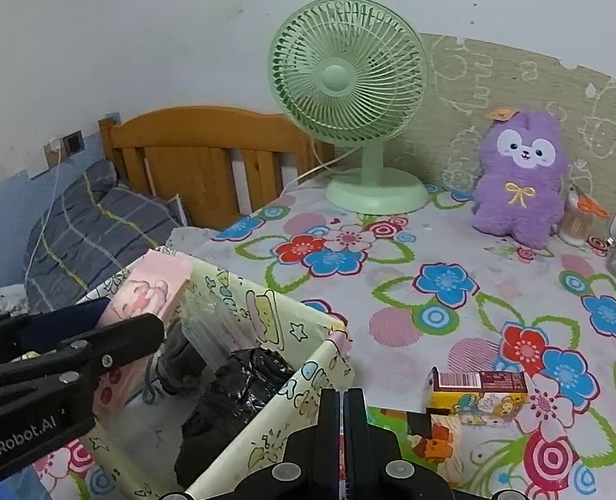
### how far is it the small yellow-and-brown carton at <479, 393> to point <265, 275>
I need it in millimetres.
281

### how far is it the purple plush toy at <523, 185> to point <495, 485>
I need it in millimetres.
397

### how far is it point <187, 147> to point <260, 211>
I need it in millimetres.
514

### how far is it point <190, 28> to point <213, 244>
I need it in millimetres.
669

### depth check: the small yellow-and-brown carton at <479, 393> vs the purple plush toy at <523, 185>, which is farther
purple plush toy

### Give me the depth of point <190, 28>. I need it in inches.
30.2

